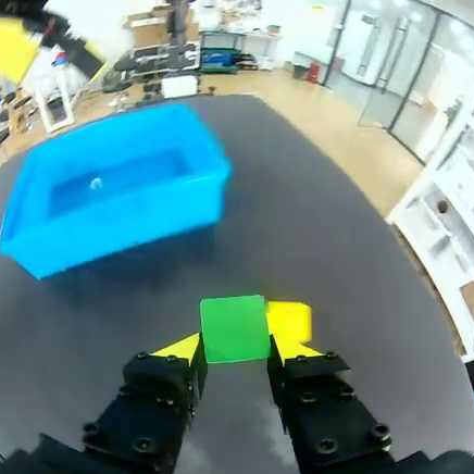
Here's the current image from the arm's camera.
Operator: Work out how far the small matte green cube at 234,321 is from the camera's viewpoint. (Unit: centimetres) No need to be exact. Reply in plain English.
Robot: The small matte green cube at 234,321 sits 10 cm from the camera.
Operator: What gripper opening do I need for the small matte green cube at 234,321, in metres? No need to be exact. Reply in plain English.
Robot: The span of the small matte green cube at 234,321 from edge to edge is 0.03 m.
